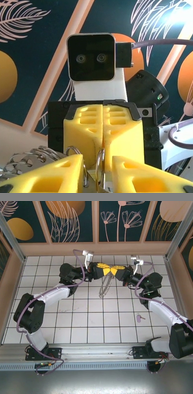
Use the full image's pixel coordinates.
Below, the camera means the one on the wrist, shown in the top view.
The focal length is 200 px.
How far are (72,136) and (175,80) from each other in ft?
2.174

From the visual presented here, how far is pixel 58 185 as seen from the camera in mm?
72

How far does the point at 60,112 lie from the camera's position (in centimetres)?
17.8

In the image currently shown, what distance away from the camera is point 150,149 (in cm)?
17.6

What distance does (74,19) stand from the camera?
0.596 metres

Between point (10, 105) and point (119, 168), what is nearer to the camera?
point (119, 168)

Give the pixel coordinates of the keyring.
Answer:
[100, 171]

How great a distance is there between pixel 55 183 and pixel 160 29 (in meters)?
0.668

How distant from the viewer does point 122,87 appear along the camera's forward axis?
18.2cm

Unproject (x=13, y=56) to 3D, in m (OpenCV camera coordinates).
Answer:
(-0.256, -0.123, 0.596)

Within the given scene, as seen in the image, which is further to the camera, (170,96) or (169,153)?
(170,96)

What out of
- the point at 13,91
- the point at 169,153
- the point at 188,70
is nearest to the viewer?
the point at 169,153

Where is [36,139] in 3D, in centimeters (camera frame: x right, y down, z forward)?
(-20.7, 14.9, 67.2)

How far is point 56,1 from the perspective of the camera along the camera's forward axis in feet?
1.884

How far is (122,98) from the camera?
18.3 centimetres

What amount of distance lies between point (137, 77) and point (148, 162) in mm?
126

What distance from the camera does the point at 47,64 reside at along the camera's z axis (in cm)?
61.8

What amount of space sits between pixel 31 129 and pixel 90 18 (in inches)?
16.31
